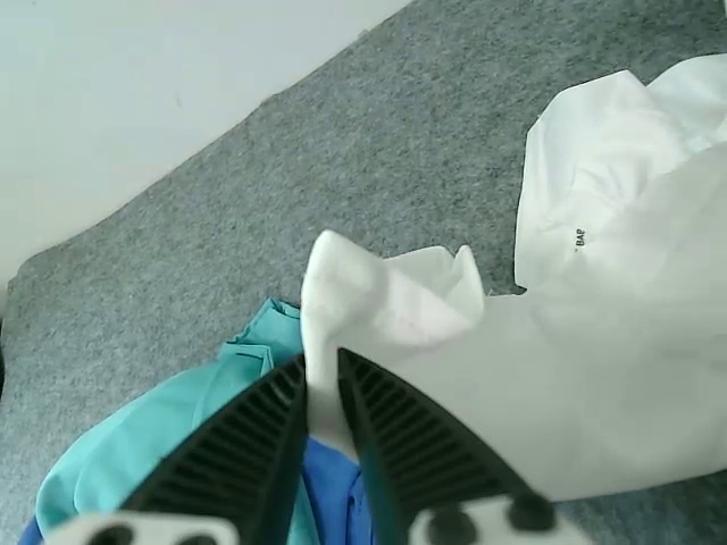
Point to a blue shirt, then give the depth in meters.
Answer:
[331, 500], 0.257 meters

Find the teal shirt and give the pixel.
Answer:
(172, 444)

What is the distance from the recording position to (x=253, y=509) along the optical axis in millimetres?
81

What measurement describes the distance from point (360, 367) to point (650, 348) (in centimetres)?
13.3

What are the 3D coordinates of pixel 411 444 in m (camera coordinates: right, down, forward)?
(0.009, 0.032, 0.096)

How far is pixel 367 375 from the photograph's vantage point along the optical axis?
0.12 metres

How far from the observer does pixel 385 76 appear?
422 millimetres

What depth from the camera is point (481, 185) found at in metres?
0.33

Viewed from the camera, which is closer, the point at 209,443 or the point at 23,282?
the point at 209,443

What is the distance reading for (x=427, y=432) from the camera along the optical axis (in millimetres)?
99

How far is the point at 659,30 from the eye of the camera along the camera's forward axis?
313 mm

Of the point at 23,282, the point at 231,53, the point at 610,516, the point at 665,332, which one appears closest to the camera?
the point at 665,332

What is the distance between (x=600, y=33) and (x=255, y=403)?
13.40 inches

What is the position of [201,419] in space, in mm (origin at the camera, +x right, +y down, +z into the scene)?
(-90, 83, 291)

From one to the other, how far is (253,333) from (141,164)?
0.868 ft

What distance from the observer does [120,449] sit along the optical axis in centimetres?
30.2

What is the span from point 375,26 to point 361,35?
0.047 feet

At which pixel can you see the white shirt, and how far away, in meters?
(591,342), 0.204 meters

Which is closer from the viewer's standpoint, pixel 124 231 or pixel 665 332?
pixel 665 332

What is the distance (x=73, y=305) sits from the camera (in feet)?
1.65
